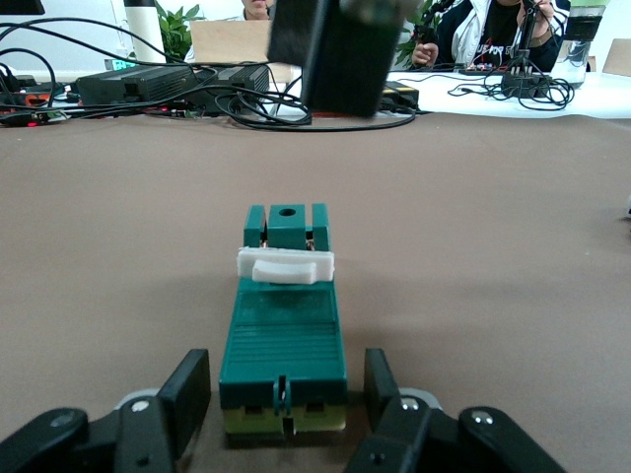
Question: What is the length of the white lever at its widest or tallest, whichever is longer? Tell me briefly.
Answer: close to 3.8cm

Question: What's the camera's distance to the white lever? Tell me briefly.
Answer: Its depth is about 14.7cm.

